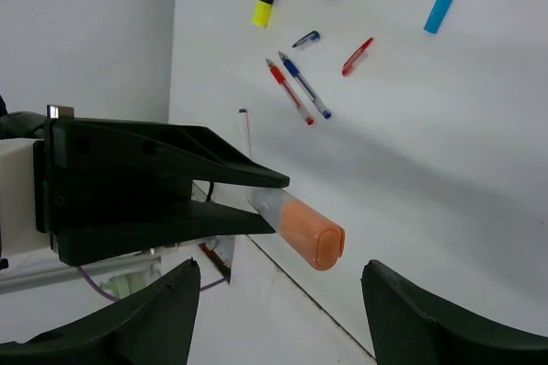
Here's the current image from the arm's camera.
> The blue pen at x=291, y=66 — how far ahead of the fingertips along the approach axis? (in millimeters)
389
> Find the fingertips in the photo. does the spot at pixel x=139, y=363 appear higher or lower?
lower
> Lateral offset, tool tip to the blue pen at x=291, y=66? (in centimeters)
right: 1.1
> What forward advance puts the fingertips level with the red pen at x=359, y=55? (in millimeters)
315
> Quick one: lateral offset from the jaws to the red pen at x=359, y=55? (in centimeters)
right: 8.6
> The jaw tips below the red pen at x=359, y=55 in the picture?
yes
